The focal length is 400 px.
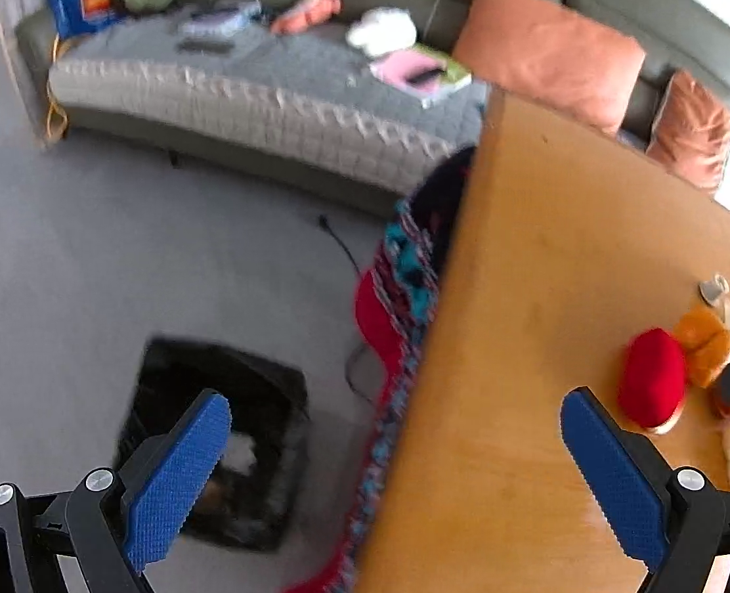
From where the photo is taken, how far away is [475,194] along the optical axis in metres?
0.355

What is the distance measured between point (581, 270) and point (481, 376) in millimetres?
154

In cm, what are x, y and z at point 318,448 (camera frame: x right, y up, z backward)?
(-10.7, -33.8, -86.1)

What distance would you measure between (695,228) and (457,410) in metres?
0.440

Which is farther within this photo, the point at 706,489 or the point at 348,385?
the point at 348,385

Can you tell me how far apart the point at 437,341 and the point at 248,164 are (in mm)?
925

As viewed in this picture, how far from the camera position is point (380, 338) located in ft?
2.711

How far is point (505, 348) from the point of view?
0.903ft

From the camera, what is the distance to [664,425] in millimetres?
225

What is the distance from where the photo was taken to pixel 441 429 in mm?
239

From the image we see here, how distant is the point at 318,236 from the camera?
1.169m

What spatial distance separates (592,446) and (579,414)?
11 millimetres

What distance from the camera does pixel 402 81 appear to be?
0.888 meters

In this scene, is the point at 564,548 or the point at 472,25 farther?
the point at 472,25

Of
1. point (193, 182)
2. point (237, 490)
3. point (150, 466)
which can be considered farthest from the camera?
point (193, 182)

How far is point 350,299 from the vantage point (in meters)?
1.077

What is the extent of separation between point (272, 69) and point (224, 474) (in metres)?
0.929

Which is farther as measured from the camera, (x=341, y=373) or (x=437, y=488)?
(x=341, y=373)

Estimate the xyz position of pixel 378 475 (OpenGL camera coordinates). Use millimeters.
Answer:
(15, -238, -506)

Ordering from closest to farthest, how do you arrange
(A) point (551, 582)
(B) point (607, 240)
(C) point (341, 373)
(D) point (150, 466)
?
(D) point (150, 466)
(A) point (551, 582)
(B) point (607, 240)
(C) point (341, 373)

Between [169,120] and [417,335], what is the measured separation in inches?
34.02

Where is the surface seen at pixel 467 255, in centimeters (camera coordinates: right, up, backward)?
(8.1, 3.2, -31.4)

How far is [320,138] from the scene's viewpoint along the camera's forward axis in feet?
2.796
